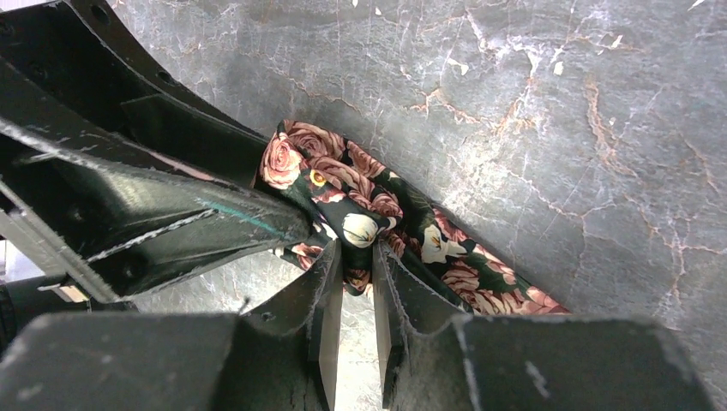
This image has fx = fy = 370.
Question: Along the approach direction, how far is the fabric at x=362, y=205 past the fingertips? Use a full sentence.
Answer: Measured along the approach axis, the fingertips are short of the fabric at x=362, y=205 by 0.6 cm.

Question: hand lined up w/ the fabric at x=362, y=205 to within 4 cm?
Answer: yes

